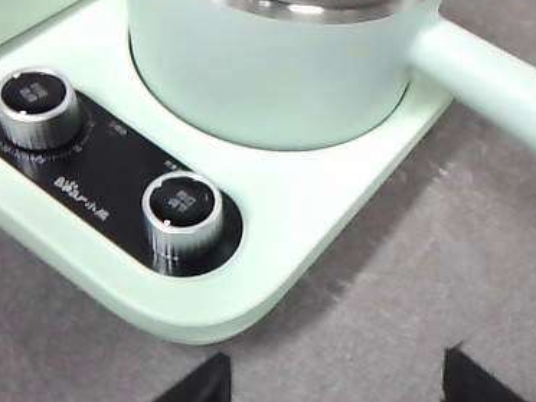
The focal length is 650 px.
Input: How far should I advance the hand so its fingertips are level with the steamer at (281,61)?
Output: 17.5 cm.
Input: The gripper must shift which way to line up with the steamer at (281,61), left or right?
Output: Left.
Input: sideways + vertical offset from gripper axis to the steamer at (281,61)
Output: Left by 2.3 cm, then up by 3.4 cm.
